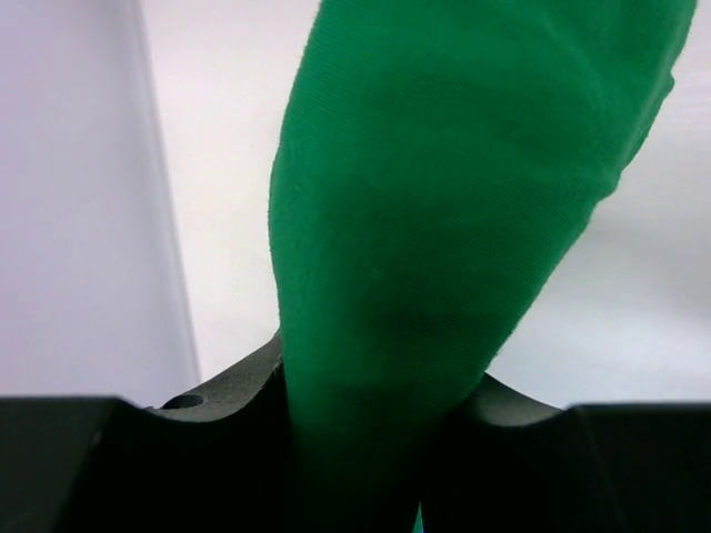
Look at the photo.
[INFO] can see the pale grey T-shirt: no
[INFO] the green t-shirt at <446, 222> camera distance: 7cm
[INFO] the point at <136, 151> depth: 49cm
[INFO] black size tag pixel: can't see any black size tag
